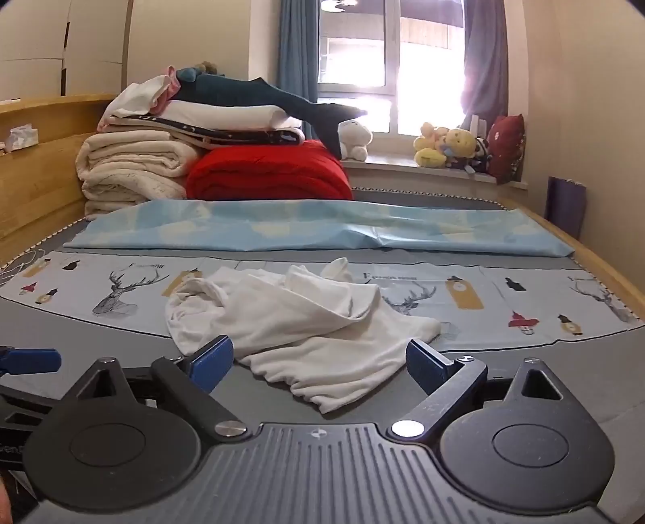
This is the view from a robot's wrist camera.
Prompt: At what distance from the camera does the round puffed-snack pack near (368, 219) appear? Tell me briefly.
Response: I can't find the round puffed-snack pack in this picture.

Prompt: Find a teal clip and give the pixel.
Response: No teal clip in view, so I can't say.

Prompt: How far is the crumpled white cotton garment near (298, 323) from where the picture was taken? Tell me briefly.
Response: About 41 centimetres.

